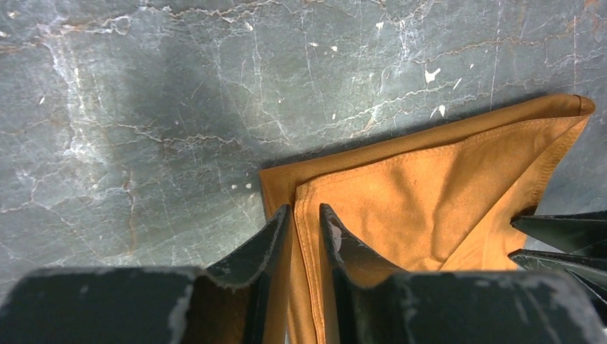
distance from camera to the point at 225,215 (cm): 15.6
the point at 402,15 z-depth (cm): 15.1
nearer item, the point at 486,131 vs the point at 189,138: point at 189,138
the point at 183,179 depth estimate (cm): 14.0
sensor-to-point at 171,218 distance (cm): 14.5
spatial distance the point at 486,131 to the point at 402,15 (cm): 9.9
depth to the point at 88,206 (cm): 12.7
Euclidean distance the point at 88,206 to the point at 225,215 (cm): 5.8
